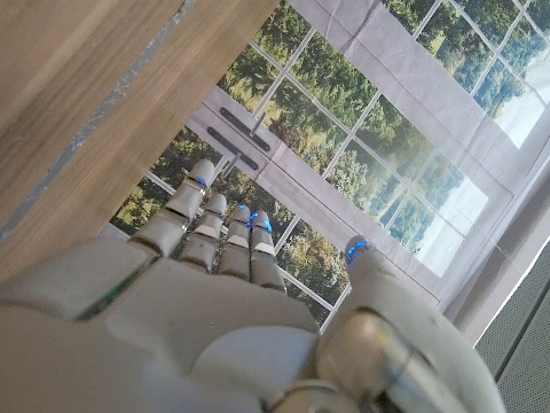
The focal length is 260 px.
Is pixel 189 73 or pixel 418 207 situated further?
pixel 418 207

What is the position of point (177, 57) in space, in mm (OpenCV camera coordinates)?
(-118, -165, 315)

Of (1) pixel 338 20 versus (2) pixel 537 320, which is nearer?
(1) pixel 338 20

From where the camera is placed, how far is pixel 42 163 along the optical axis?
0.226m

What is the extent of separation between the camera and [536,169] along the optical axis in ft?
2.241

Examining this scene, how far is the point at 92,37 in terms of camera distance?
0.622 feet

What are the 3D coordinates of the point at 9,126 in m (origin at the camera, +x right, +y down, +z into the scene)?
(-0.180, -0.050, 0.175)

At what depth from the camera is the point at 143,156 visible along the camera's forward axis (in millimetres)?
426

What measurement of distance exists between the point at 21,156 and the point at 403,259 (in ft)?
2.249

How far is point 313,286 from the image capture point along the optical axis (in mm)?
586

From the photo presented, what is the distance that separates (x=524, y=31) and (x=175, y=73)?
0.859 meters

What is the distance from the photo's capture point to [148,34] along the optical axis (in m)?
0.243

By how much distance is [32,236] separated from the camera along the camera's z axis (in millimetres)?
284

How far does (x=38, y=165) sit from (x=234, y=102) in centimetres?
37.4

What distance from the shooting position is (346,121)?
588mm

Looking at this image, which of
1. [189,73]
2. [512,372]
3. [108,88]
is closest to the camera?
[108,88]

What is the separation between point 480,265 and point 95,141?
84.9 centimetres

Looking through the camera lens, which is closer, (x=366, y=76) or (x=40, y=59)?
(x=40, y=59)

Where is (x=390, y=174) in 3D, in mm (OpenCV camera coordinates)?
(272, -68, 611)

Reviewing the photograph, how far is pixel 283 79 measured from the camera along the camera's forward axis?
21.93 inches

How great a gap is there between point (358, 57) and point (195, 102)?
0.374 meters

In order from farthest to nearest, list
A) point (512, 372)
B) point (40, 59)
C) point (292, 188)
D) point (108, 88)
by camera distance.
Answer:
point (512, 372), point (292, 188), point (108, 88), point (40, 59)

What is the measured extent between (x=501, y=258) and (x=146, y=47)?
33.67 inches
